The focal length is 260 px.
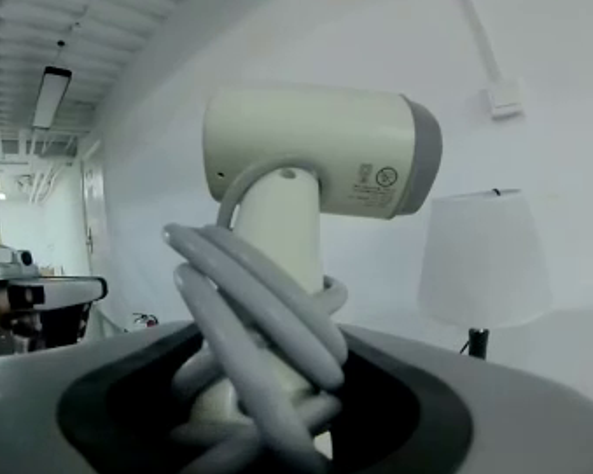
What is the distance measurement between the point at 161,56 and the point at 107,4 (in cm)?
55.2

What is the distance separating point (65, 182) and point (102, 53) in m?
3.186

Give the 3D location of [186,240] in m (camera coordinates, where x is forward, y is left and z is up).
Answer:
(0.092, 0.040, -0.002)

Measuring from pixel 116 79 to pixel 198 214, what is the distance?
202.3cm

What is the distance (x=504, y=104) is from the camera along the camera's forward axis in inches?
21.38

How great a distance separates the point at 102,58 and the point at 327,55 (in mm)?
2208

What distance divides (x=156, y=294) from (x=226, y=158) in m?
2.094

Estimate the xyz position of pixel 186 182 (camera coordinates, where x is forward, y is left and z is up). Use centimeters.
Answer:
(142.7, 64.0, 30.6)

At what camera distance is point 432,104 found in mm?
679

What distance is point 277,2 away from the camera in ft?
2.918

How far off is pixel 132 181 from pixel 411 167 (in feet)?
7.574

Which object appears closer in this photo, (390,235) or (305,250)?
(305,250)

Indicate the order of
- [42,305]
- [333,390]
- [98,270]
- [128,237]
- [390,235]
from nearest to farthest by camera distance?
[333,390] → [42,305] → [390,235] → [128,237] → [98,270]

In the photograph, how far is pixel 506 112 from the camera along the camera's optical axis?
0.549m

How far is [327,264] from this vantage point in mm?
976

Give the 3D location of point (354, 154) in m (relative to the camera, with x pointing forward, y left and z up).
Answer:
(0.120, -0.028, 0.038)

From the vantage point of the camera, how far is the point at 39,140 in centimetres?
257.8

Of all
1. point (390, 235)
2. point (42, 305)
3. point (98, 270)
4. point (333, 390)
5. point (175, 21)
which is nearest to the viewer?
point (333, 390)

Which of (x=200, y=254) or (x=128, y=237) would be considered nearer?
(x=200, y=254)

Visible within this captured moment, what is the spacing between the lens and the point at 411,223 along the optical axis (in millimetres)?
783

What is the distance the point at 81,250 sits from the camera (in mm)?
3321

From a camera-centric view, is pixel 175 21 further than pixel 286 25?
Yes

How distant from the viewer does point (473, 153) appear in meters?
0.648
